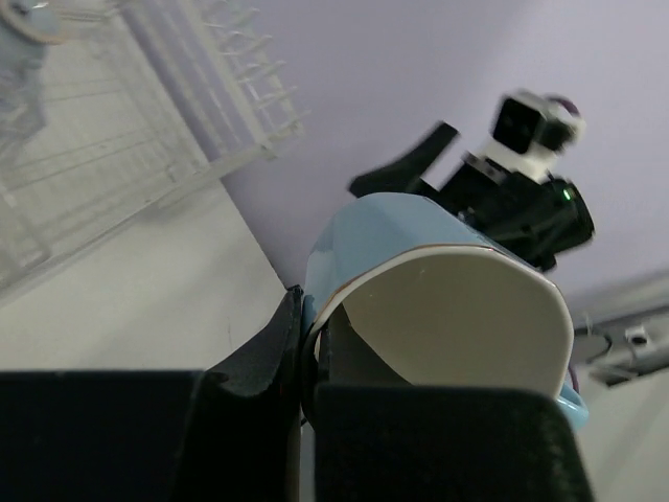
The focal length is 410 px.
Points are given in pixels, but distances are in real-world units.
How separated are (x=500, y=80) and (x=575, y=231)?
17.02 inches

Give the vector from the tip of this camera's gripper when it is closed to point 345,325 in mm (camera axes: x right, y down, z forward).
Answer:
(9, 2, -40)

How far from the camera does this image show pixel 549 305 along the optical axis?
13.1cm

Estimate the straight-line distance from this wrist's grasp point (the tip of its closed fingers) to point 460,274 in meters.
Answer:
0.057

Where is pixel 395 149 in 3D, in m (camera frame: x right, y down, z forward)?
(0.119, -0.199, 0.777)

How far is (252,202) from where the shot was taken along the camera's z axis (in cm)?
87.6

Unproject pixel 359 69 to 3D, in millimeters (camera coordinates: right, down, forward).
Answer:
(47, -330, 730)

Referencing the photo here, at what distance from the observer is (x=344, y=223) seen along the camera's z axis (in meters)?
0.163

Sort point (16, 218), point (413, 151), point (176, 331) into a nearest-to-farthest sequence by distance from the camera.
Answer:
point (413, 151), point (16, 218), point (176, 331)

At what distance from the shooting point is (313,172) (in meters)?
0.825

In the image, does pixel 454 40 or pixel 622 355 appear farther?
pixel 622 355

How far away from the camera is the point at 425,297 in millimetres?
172

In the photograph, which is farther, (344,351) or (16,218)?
(16,218)

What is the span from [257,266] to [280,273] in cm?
11.6

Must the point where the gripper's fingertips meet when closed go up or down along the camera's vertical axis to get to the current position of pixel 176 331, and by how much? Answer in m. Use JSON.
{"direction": "down", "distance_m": 0.091}

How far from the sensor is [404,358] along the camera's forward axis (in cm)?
17.3

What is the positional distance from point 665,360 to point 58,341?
91.7 centimetres

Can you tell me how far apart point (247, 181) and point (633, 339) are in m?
0.844

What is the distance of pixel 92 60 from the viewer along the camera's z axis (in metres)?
0.620

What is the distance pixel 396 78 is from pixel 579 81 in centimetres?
30.7

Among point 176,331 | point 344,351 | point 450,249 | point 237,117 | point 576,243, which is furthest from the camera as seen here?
point 237,117

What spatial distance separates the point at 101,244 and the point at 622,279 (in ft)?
3.072

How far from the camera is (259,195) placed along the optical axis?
0.866 metres

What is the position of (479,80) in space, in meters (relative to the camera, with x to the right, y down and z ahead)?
(0.253, -0.301, 0.703)

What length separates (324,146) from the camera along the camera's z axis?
31.48 inches

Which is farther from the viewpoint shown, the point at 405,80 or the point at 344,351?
the point at 405,80

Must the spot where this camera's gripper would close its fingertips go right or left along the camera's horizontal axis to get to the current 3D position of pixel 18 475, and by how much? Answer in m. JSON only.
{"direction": "left", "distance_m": 0.017}
